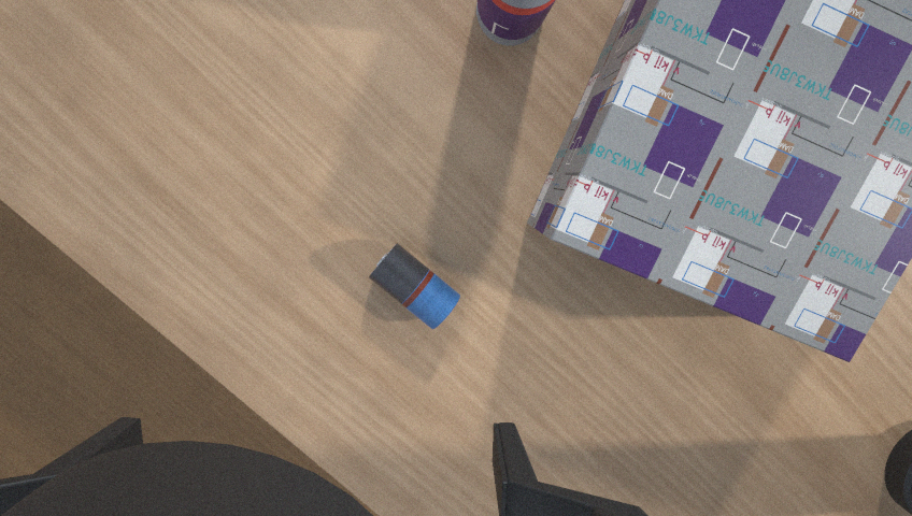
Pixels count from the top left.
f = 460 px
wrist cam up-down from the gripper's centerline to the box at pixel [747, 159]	up: 72 millimetres
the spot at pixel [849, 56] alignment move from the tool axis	right: 239 millimetres and up: 125 millimetres
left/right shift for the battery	right: 4 millimetres
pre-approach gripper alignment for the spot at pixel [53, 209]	left: 270 millimetres and up: 39 millimetres
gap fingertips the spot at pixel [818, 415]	432 millimetres
